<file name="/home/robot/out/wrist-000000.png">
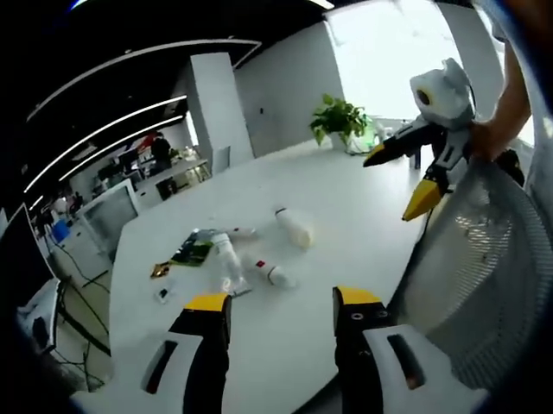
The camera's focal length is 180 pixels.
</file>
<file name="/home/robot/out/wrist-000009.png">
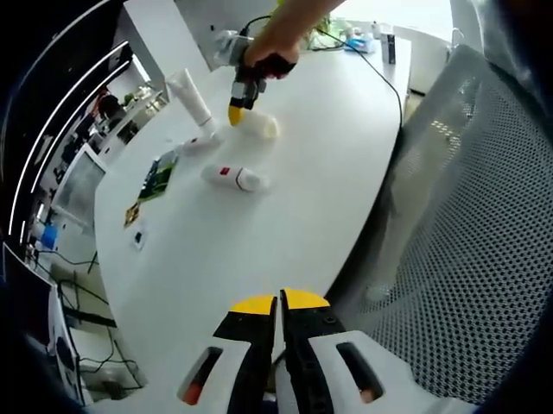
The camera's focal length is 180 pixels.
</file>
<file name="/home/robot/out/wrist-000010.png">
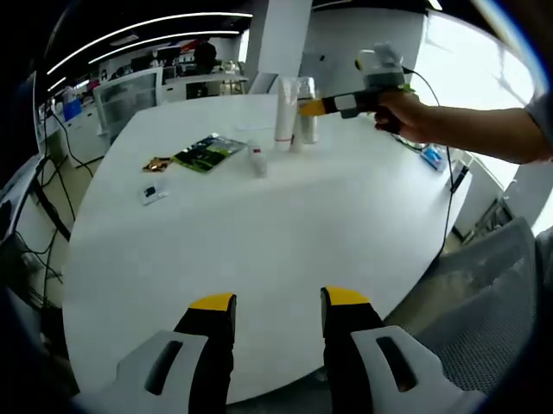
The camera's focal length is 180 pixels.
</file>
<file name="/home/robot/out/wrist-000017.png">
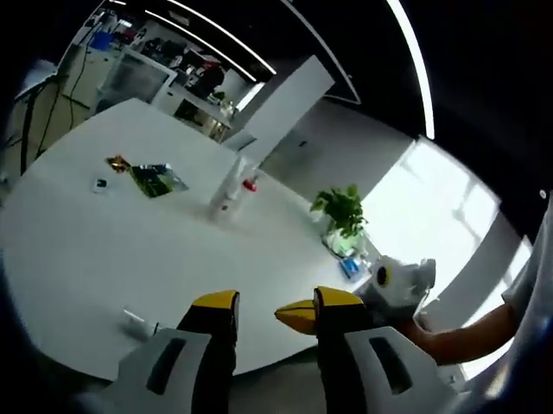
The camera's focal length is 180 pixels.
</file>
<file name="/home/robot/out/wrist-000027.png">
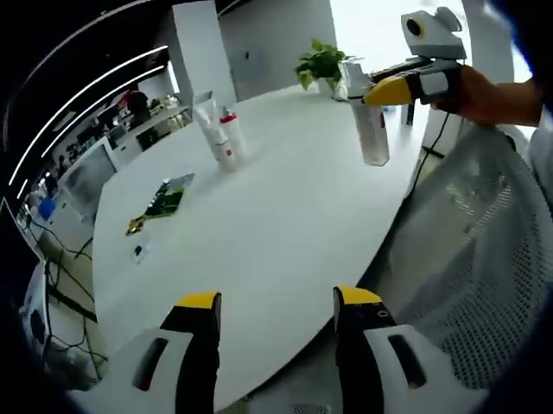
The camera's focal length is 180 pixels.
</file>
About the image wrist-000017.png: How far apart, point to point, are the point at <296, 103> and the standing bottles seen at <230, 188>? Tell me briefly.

About 112.4 inches.

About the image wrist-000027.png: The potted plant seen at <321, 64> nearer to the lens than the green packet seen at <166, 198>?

nope

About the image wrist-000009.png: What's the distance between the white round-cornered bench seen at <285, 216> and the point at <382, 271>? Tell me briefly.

I get 5.5 inches.

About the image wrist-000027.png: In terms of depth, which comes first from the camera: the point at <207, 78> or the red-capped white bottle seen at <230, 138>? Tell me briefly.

It looks like the red-capped white bottle seen at <230, 138> is nearer.

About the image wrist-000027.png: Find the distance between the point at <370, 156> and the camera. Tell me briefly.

The camera is 7.1 inches from the point at <370, 156>.

